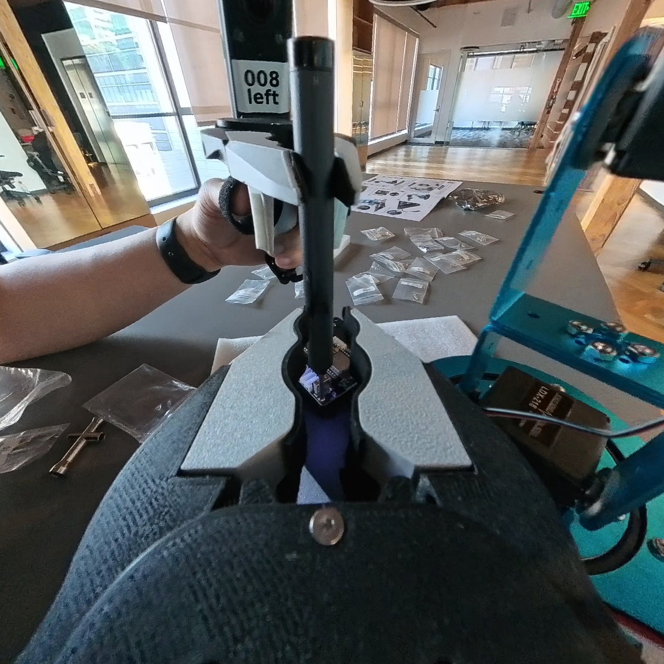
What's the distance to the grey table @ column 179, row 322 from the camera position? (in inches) About 13.5 in.
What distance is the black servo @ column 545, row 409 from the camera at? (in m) Close to 0.114 m.
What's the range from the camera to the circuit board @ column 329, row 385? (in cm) Maybe 21.8 cm.
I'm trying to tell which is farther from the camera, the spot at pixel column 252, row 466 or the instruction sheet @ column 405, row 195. It would be the instruction sheet @ column 405, row 195.
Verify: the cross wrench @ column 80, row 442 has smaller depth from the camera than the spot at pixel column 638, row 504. No.
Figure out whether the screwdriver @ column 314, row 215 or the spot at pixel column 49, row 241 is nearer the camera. The screwdriver @ column 314, row 215 is nearer.
